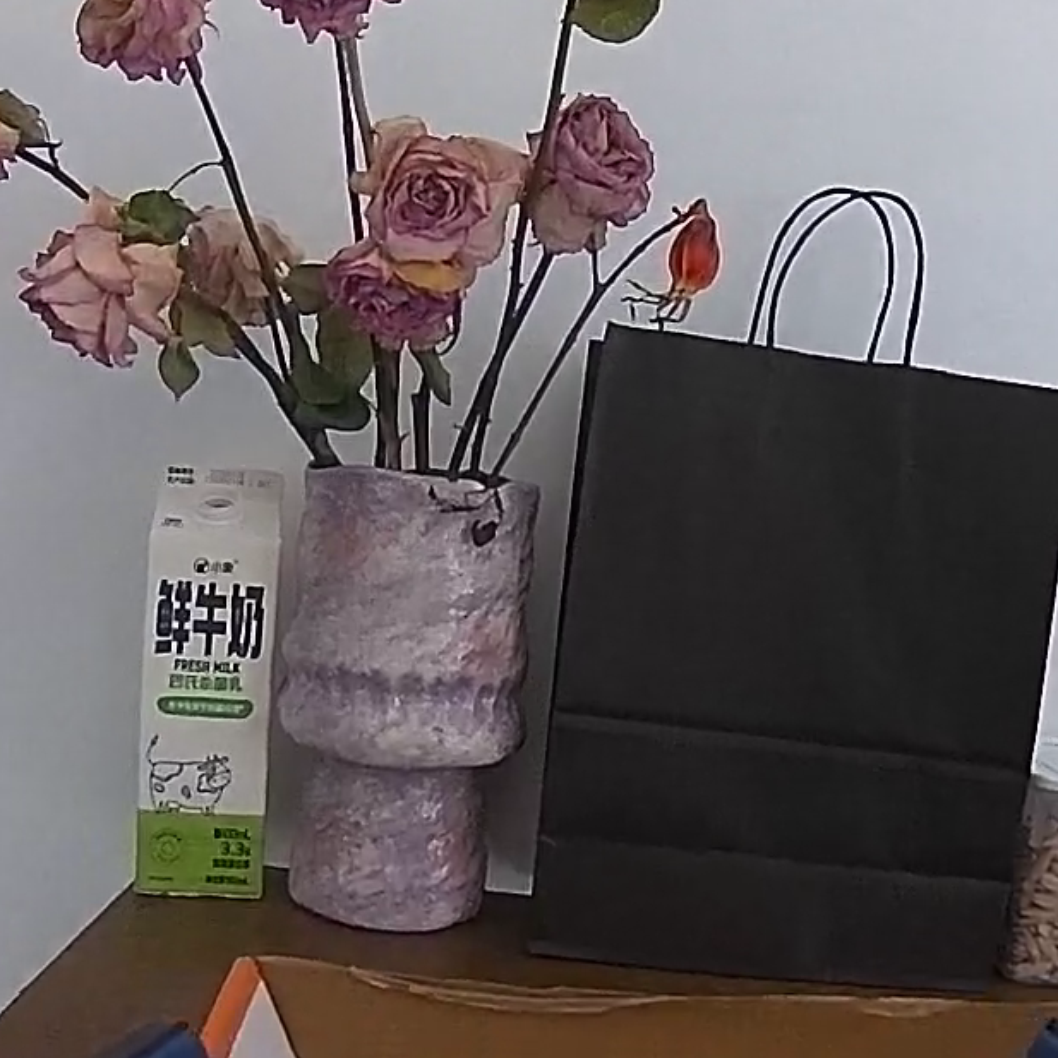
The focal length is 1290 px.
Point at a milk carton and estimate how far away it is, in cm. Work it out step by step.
Location: (215, 522)
Endpoints: (197, 893), (219, 470)
Apparent span = sqrt((219 - 197)**2 + (893 - 470)**2) = 424 px
True span ~ 23.1 cm
Depth = focal length * true span / apparent span = 1290 * 23.1 / 424 = 70.3 cm
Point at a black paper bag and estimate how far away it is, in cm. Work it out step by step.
Location: (815, 553)
Endpoints: (559, 637), (1040, 691)
Apparent span = sqrt((1040 - 559)**2 + (691 - 637)**2) = 484 px
True span ~ 25.0 cm
Depth = focal length * true span / apparent span = 1290 * 25.0 / 484 = 66.6 cm
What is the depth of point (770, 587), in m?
0.648
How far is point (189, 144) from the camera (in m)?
0.694
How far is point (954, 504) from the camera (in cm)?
63.6
